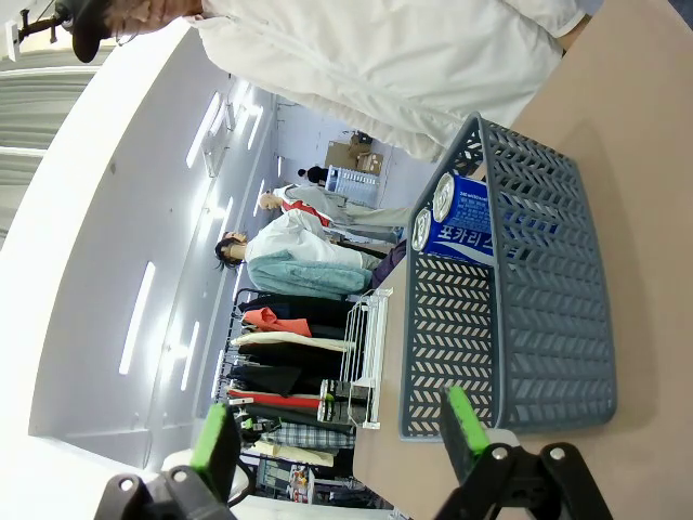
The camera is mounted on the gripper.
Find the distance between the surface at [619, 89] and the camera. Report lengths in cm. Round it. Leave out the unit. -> 33
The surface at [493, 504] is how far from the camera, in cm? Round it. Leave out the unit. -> 8
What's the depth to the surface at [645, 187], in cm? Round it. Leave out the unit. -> 29
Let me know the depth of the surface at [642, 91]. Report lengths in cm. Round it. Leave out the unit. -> 29
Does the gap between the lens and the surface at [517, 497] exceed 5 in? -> Nope
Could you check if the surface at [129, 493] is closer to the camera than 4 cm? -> Nope
